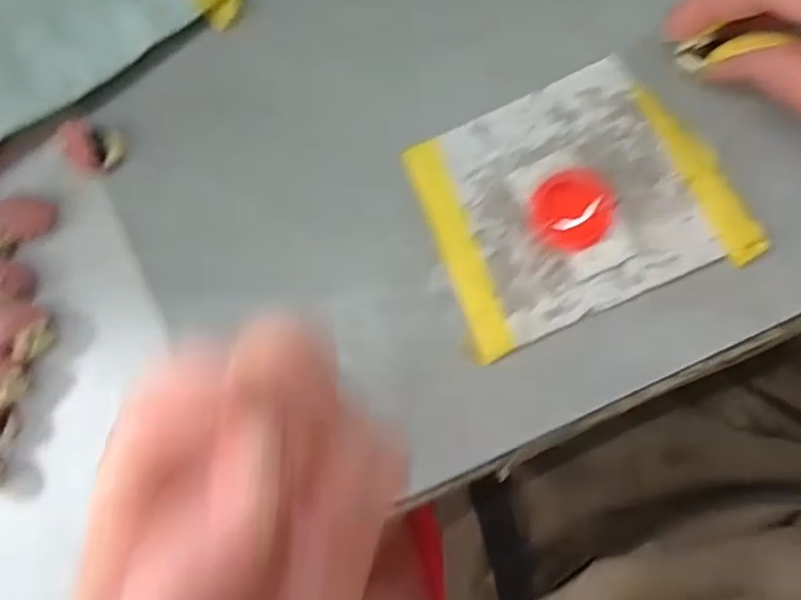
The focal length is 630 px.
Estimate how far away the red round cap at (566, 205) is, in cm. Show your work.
Opposite edges: (528, 209), (614, 208)
True size: about 3.3 cm
Size in pixels = sqrt((614 - 528)^2 + (209 - 208)^2) = 86 px
Depth = focal length * true size / size in pixels = 630 * 3.3 / 86 = 24.2 cm
